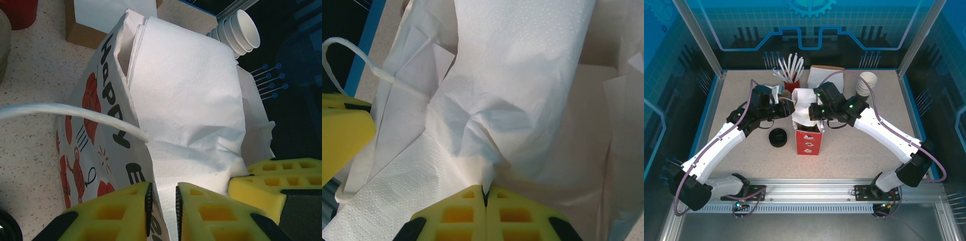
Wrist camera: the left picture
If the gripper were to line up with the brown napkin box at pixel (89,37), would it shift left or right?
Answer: left
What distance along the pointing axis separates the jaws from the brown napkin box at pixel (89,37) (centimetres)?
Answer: 31.2
